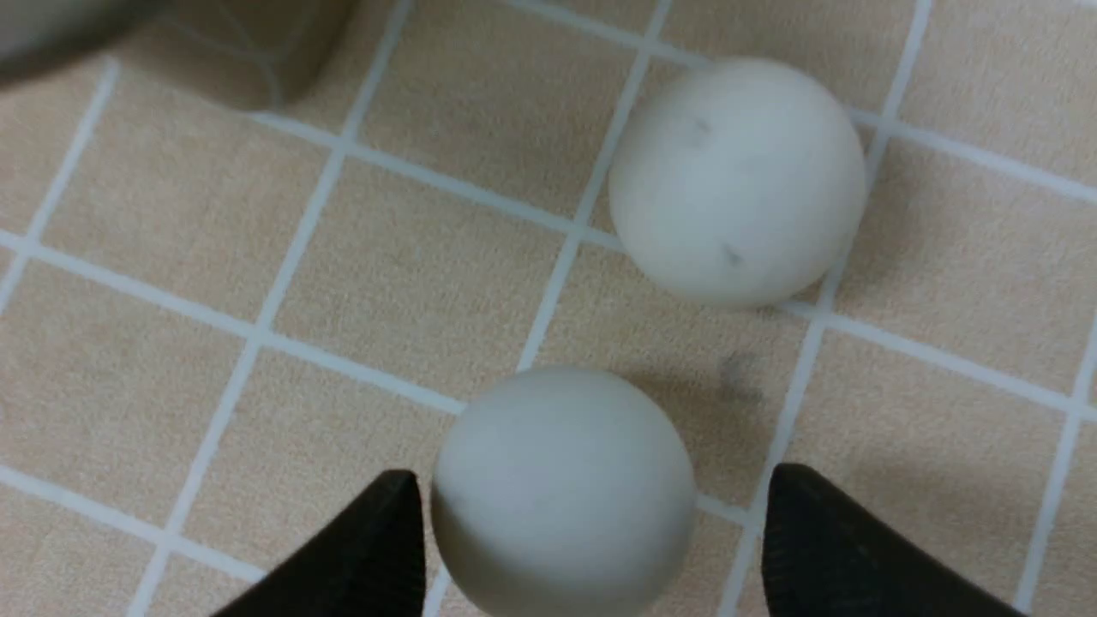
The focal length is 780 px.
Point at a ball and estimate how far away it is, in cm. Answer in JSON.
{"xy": [566, 489], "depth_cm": 9.8}
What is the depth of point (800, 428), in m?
0.138
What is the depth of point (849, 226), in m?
0.114
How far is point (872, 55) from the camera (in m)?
0.149
